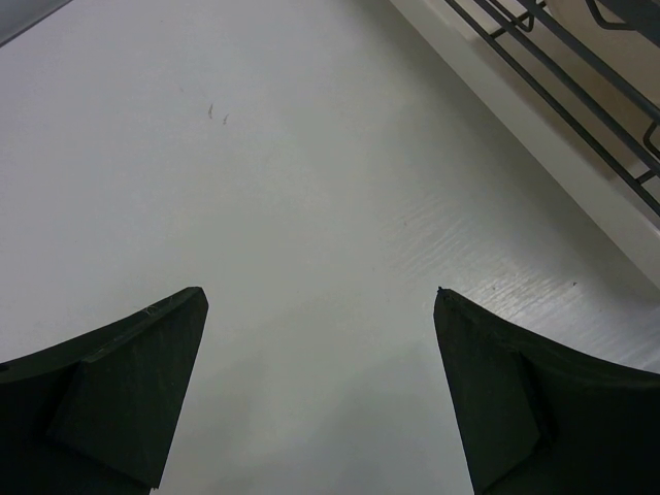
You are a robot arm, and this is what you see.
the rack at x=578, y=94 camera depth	18.0cm
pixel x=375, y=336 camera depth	24.0cm
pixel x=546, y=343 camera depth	9.2cm
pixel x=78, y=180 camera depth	32.5cm
